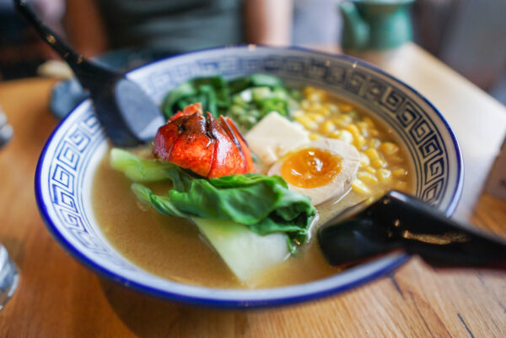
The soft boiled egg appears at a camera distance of 9 in.
